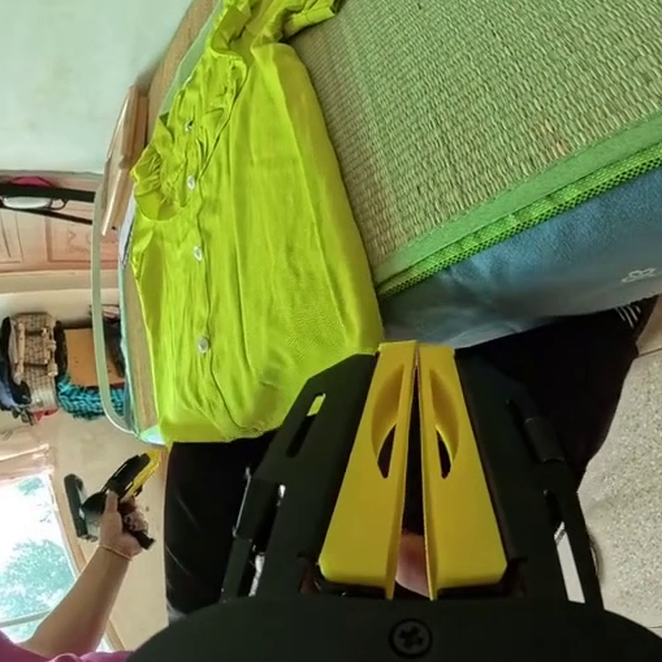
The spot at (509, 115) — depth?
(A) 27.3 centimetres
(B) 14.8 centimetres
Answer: (B)
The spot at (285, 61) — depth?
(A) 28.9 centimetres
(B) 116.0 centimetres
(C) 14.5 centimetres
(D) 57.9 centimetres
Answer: (A)
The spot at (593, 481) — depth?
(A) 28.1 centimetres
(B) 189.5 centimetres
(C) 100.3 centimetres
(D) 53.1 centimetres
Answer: (D)
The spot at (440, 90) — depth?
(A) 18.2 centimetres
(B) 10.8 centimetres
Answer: (A)
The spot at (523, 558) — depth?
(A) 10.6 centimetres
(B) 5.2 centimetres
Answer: (B)
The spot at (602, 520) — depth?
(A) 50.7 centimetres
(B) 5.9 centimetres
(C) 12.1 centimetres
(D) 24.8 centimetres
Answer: (A)
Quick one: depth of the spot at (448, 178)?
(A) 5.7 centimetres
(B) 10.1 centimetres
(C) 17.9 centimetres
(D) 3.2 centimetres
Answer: (C)
